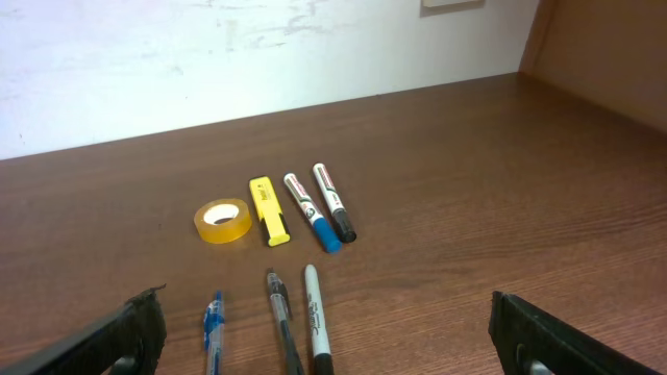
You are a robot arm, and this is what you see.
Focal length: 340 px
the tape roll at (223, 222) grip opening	5.6 centimetres.
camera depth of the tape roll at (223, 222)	36.3 centimetres.
